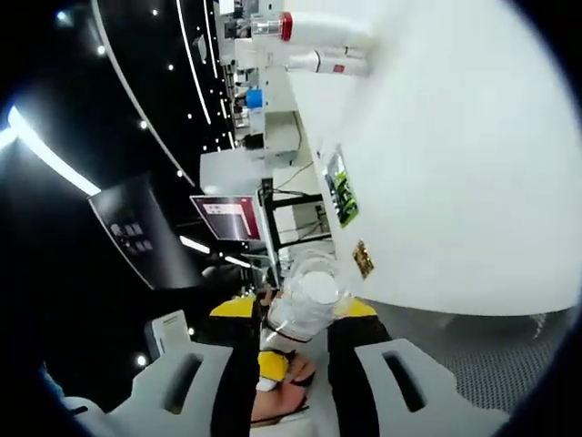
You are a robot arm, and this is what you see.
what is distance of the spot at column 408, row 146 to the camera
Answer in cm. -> 18.3 cm
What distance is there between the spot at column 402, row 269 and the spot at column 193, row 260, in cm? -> 79.0 cm
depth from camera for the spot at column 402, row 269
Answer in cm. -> 22.6 cm
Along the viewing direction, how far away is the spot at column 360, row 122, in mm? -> 274 mm
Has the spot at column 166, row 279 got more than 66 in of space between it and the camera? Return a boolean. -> false
